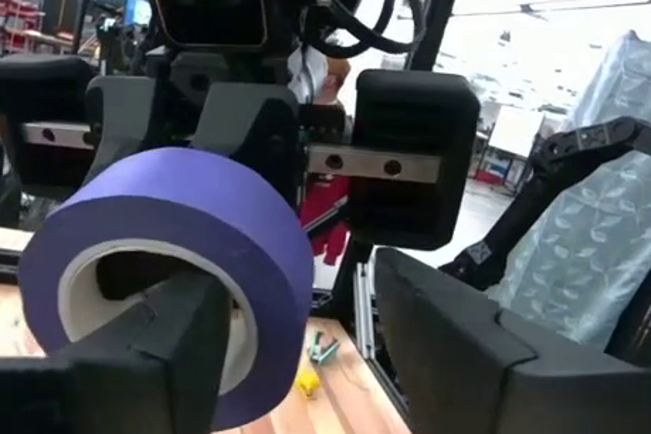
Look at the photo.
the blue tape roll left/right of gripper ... left
